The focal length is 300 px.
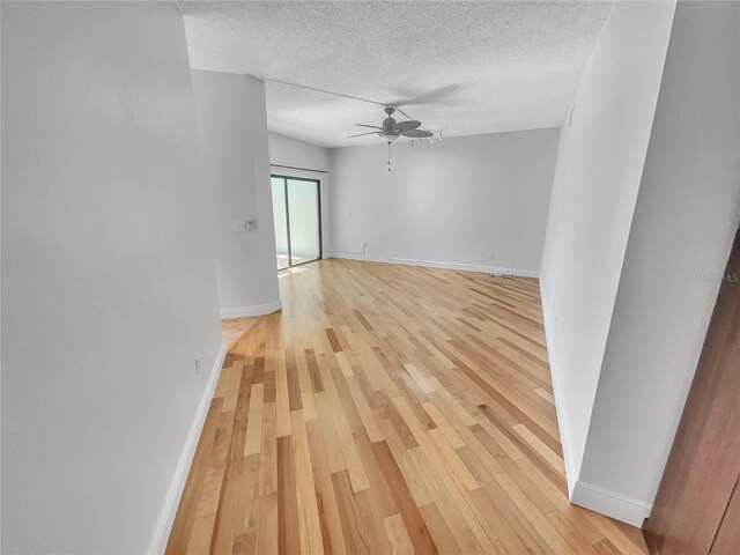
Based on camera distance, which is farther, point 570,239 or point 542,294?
point 542,294

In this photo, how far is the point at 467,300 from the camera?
4430mm

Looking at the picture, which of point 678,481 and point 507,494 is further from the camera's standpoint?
point 507,494

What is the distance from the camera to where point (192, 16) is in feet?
7.09

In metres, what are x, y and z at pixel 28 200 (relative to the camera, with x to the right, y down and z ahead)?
(-0.79, -0.18, 0.68)

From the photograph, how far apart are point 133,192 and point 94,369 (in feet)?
2.33

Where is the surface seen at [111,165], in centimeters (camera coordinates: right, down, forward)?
(-92, -40, 106)

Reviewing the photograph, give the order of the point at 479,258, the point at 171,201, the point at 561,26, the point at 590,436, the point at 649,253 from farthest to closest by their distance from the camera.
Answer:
the point at 479,258 > the point at 561,26 > the point at 171,201 > the point at 590,436 > the point at 649,253

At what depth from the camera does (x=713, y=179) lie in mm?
979

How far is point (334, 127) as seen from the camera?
525cm

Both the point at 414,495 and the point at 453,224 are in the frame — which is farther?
the point at 453,224

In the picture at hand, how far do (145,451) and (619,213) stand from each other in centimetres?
216

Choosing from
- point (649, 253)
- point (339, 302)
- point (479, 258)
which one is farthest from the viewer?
point (479, 258)

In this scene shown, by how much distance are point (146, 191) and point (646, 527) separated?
2593 mm

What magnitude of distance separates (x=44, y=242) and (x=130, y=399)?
622mm

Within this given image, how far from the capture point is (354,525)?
1297 millimetres

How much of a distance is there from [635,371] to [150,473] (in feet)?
6.44

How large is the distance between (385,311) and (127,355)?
3.08m

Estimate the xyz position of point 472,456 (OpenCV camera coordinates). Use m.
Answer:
(0.57, 0.99, 1.65)

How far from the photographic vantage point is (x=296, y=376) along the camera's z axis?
244 cm

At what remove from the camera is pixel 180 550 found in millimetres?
1201

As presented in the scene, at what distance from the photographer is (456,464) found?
160 cm

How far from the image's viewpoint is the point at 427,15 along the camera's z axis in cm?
209
